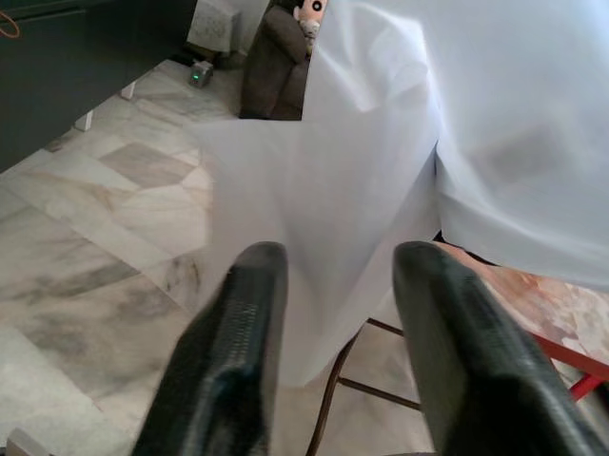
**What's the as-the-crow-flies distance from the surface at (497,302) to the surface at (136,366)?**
approximately 97.3 cm

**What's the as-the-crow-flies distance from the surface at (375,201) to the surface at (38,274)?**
approximately 107.2 cm

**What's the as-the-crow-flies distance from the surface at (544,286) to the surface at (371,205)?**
approximately 41.2 cm

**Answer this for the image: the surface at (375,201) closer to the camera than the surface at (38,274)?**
yes

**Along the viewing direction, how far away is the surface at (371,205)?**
approximately 10.0 cm

